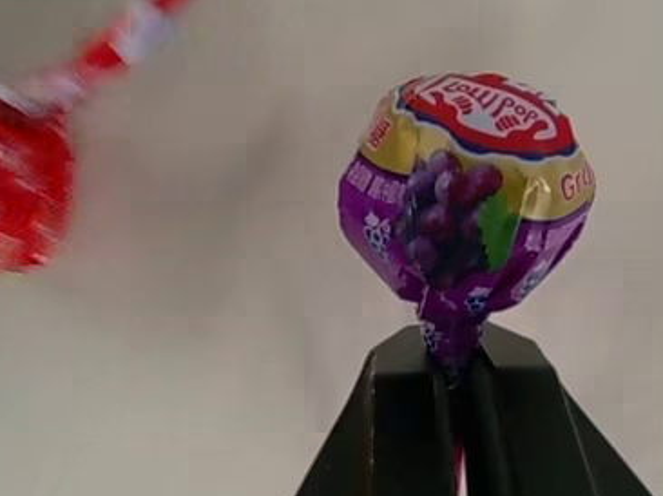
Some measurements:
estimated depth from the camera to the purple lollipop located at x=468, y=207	8 cm
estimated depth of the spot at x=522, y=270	8 cm
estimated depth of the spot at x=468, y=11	14 cm
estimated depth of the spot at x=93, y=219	14 cm
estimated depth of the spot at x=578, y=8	14 cm
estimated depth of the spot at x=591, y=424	7 cm
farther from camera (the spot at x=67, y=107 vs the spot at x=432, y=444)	The spot at x=67, y=107
